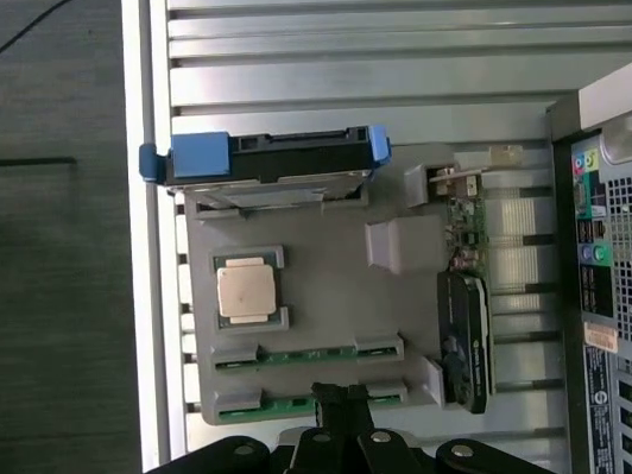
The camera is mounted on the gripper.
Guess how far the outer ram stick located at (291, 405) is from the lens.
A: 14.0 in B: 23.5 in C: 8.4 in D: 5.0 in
A
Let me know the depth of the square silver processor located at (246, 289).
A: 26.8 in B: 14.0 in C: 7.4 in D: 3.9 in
B
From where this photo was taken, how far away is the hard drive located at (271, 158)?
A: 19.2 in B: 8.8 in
B
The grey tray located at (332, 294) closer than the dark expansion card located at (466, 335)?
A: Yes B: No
B
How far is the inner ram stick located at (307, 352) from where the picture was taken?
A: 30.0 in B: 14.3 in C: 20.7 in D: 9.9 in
B
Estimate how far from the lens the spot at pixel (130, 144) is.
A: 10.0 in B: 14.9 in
B
